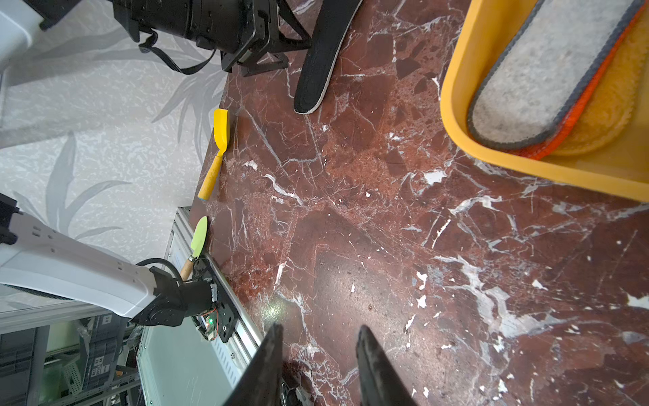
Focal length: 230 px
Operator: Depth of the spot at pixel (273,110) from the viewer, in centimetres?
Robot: 43.2 cm
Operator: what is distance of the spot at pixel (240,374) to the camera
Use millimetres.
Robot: 424 mm
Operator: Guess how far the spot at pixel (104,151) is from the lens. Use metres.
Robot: 0.539 m
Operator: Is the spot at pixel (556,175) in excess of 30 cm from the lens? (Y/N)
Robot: N
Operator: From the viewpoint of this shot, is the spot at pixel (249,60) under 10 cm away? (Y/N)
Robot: N
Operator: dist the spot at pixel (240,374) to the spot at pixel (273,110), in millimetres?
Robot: 466 mm
